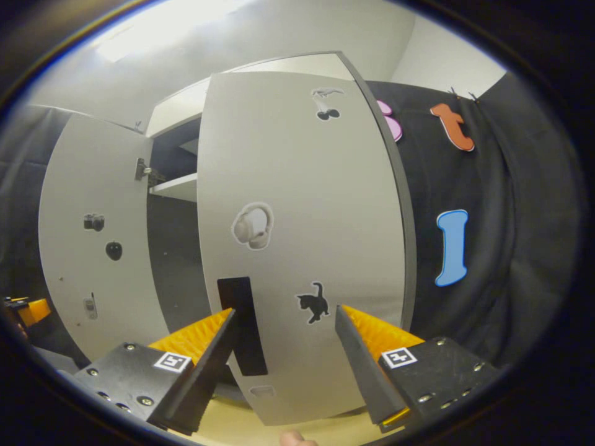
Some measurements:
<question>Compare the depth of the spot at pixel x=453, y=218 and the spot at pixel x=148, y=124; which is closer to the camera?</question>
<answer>the spot at pixel x=148, y=124</answer>
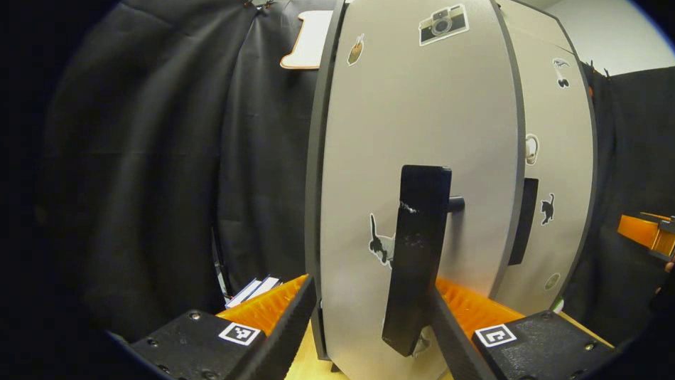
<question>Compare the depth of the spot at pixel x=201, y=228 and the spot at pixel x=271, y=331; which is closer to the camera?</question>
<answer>the spot at pixel x=271, y=331</answer>
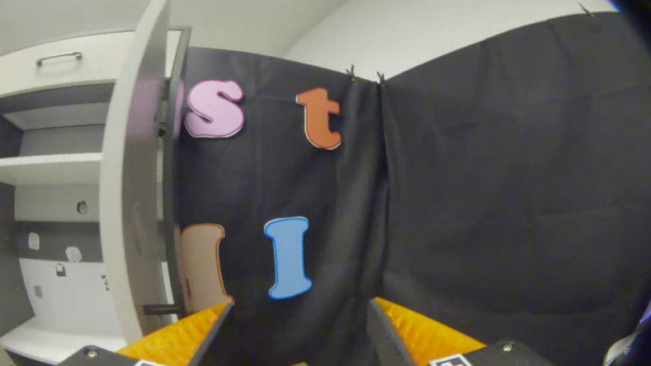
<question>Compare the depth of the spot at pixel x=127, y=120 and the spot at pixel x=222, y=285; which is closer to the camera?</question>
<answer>the spot at pixel x=127, y=120</answer>
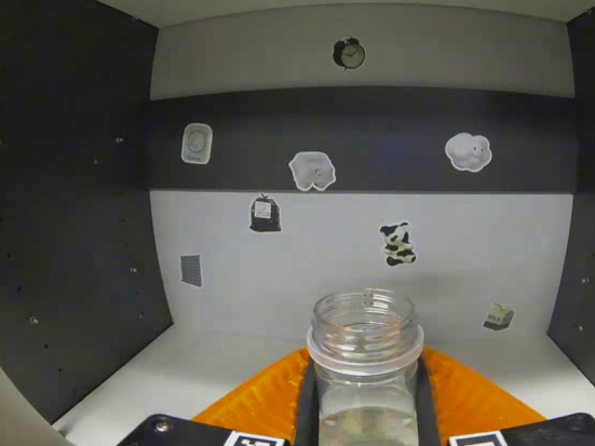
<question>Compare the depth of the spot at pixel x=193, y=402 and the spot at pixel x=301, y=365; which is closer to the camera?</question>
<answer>the spot at pixel x=301, y=365</answer>
